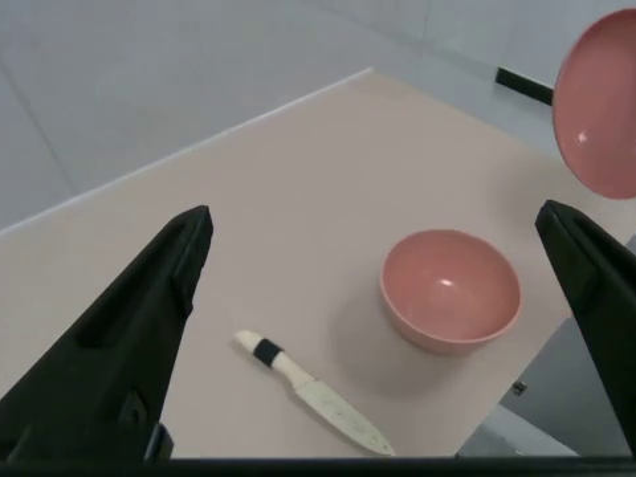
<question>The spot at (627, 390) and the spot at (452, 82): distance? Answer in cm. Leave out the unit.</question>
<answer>129.4</answer>
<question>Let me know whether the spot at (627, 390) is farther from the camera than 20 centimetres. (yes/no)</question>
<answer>No.</answer>
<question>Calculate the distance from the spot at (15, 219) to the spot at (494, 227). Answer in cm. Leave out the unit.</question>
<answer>67.0</answer>
